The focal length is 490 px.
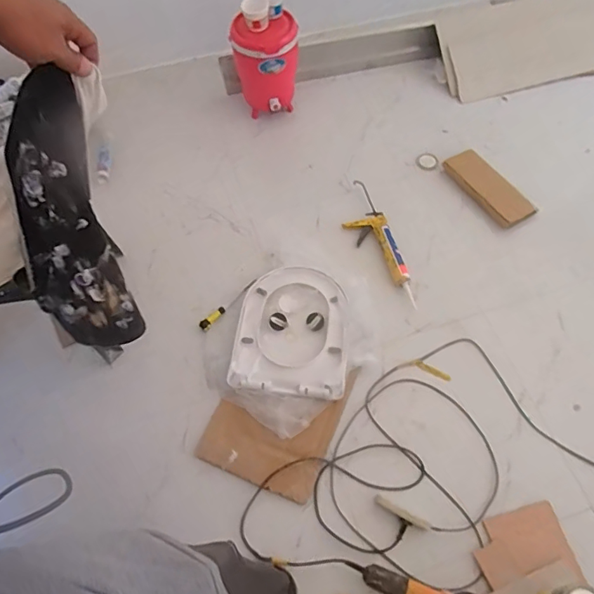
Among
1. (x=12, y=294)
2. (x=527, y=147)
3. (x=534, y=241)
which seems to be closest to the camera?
(x=12, y=294)

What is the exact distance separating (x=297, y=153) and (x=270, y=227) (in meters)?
0.375

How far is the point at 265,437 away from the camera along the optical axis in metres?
1.345

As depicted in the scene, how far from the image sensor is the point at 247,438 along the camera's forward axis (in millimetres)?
1350

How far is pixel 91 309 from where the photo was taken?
0.647 m

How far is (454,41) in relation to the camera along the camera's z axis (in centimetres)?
212.2

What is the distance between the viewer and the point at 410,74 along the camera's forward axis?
6.940 ft

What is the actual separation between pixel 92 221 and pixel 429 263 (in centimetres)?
124.9

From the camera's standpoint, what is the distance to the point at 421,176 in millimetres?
1824

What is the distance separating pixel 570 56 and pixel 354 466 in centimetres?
196.8

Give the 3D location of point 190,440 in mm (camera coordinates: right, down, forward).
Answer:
(-294, 398, 1365)

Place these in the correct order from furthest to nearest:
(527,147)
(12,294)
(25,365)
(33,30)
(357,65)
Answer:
(357,65) > (527,147) > (25,365) > (12,294) > (33,30)

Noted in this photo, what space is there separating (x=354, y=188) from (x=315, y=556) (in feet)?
3.930

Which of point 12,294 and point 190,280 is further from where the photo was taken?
point 190,280

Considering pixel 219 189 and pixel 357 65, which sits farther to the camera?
pixel 357 65

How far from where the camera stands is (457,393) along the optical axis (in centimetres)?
142.4

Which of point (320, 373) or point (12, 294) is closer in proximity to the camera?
point (12, 294)

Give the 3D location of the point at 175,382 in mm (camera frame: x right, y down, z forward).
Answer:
(-356, 252, 1444)

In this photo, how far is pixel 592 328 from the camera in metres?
1.552

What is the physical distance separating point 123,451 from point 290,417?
47.5 cm

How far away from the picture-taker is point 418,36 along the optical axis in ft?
6.997

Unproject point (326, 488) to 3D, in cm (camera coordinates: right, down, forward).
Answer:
(7.7, 50.2, 129.4)

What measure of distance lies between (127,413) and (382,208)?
1070 millimetres
